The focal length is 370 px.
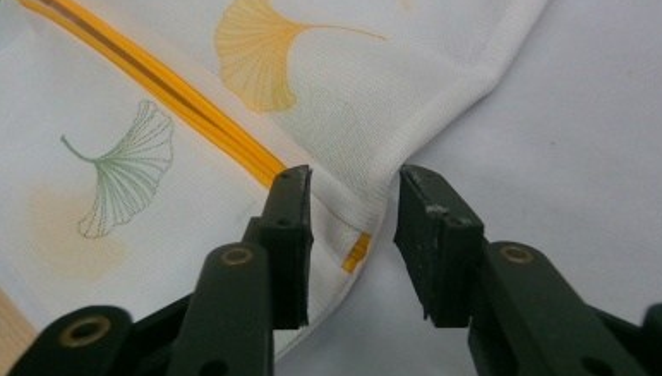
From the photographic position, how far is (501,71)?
0.418ft

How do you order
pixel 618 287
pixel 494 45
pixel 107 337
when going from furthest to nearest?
pixel 494 45
pixel 618 287
pixel 107 337

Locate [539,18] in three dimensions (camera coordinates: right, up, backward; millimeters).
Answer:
(74, 60, -130)

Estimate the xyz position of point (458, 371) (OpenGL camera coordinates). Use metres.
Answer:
(0.038, -0.055, -0.112)

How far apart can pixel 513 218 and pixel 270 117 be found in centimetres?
8.6

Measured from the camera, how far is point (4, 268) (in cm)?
14.9

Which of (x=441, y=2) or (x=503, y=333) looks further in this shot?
(x=441, y=2)

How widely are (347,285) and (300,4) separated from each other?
11.0cm

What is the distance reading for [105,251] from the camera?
0.133m

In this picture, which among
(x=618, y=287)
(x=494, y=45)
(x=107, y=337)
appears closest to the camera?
(x=107, y=337)

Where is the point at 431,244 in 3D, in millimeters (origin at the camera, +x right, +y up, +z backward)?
(20, -12, -76)

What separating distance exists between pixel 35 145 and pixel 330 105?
0.432 ft

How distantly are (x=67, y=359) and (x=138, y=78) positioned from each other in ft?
0.411

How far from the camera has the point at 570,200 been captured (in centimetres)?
11.4

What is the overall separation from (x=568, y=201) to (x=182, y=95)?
0.452 ft

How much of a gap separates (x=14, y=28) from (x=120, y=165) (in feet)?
0.342

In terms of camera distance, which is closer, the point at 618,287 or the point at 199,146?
the point at 618,287

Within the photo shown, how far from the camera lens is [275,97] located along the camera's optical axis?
0.130 metres

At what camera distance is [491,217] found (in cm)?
11.8

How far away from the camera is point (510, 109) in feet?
0.410

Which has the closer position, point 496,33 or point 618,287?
point 618,287

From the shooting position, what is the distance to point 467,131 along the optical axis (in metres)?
0.125

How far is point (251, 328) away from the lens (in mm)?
55
